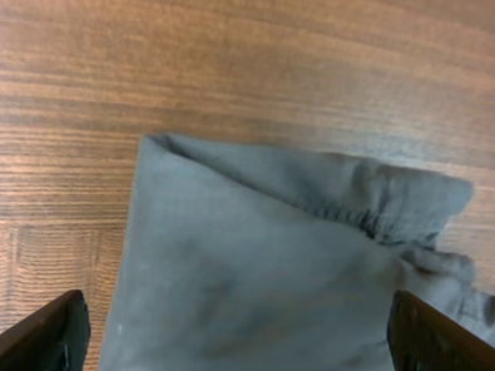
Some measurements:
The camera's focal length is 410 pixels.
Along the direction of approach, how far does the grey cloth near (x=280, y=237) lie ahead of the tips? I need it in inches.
~4.6 in
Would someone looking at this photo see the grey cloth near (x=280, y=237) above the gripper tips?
yes
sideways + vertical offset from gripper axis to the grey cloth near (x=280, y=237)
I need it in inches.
right 0.8 in, then down 2.5 in
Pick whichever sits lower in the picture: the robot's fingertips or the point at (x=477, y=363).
the point at (x=477, y=363)
